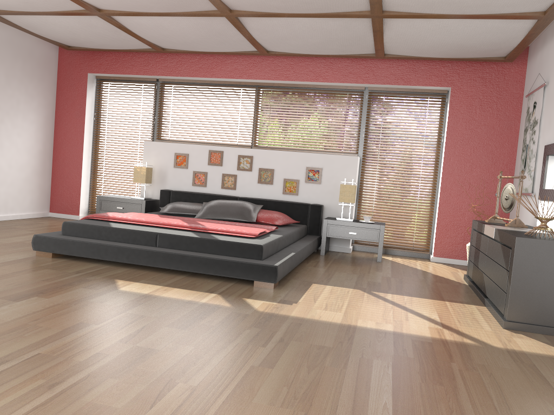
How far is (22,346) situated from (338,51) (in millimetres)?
4472

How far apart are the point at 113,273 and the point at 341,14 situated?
9.73 feet

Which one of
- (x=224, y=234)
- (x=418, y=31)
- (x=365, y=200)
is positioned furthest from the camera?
(x=365, y=200)

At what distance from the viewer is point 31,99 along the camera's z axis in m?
6.49

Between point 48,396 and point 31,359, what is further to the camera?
point 31,359

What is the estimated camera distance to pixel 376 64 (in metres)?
5.89

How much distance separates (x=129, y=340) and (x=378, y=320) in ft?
5.10

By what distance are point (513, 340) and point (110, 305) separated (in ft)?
8.01

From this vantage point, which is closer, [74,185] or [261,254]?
[261,254]

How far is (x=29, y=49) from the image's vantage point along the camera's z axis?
6.36 metres

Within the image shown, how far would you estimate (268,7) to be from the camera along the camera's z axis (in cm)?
427

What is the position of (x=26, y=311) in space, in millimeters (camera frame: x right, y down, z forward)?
(-1388, 576, 2655)

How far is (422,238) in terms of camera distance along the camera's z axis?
602cm

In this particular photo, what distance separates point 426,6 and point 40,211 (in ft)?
18.8

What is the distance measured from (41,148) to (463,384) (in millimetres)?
6405

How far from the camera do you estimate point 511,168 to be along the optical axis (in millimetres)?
5586

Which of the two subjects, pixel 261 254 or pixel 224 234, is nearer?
pixel 261 254

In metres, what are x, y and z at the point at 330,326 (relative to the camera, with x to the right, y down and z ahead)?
(0.32, 0.71, 2.86)

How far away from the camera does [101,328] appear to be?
8.15 ft

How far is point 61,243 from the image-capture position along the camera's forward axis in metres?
4.07

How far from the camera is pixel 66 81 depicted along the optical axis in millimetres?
6889

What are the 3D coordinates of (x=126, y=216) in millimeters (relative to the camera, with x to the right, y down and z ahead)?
(-1436, 85, 4589)

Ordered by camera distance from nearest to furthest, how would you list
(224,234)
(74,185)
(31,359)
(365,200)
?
(31,359) → (224,234) → (365,200) → (74,185)
